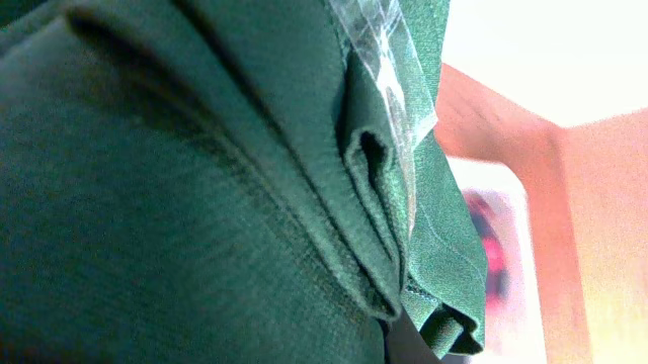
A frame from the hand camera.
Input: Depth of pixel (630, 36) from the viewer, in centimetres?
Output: It's 58.8 centimetres away.
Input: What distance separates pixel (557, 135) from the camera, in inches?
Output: About 38.5 inches from the camera.
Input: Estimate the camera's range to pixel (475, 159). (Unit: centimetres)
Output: Roughly 66.8 centimetres from the viewpoint.
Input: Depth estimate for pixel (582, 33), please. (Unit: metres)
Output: I'd say 0.567 metres.
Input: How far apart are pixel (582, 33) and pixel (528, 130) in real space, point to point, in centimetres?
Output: It comes to 32.2 centimetres.
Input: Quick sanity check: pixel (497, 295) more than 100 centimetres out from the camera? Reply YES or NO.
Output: NO.
